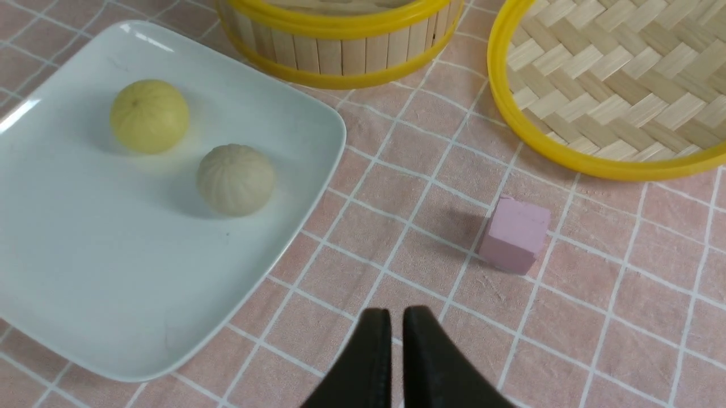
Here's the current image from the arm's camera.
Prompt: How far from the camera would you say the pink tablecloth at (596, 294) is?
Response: 13.6 inches

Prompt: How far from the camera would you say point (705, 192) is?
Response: 15.2 inches

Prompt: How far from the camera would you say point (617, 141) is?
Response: 15.1 inches

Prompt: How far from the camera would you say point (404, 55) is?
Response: 16.5 inches

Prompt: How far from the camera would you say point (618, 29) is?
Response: 17.2 inches

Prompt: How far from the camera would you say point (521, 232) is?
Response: 12.9 inches

